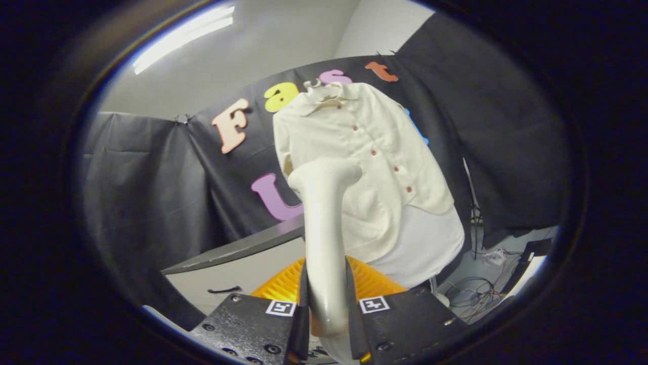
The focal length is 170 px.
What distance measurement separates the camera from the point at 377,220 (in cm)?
41.5

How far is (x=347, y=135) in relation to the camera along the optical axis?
0.465 m

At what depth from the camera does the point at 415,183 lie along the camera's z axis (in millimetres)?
436

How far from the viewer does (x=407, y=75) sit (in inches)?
33.35

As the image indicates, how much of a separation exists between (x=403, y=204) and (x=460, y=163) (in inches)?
31.44

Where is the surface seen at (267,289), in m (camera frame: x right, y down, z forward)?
(-0.040, 0.076, 0.085)

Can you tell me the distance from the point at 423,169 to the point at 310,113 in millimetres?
400

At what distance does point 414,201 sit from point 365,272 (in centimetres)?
38.8

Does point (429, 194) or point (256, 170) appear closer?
point (429, 194)

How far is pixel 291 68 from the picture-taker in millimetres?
867

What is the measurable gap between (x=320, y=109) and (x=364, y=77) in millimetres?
750

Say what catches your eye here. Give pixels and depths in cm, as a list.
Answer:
- cream button-up shirt (364, 152): 45.4 cm
- white garment steamer (324, 238): 13.0 cm
- table (243, 268): 26.2 cm

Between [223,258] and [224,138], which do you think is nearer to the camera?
[223,258]

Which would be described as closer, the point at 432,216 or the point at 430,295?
the point at 430,295

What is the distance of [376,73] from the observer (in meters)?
0.868

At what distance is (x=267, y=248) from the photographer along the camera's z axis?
27.0 cm

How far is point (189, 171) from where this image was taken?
651 millimetres

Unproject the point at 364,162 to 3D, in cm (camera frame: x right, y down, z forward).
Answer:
(10.3, -8.3, 44.8)
